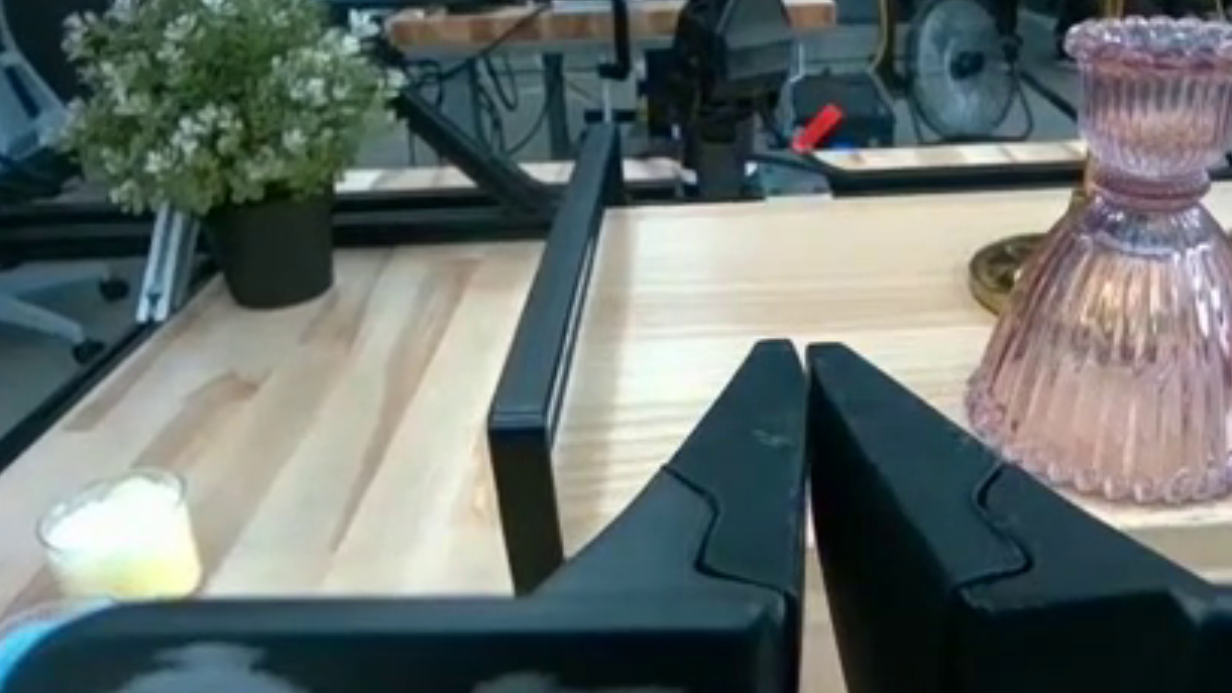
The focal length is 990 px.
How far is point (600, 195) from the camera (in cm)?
30.7
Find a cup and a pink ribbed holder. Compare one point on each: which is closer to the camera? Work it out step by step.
Cup: at (116, 534), depth ≈ 36.7 cm
Pink ribbed holder: at (1118, 388), depth ≈ 20.2 cm
Depths: 20.2 < 36.7
Closer: pink ribbed holder
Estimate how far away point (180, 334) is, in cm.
60.7
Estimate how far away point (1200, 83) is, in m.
0.20
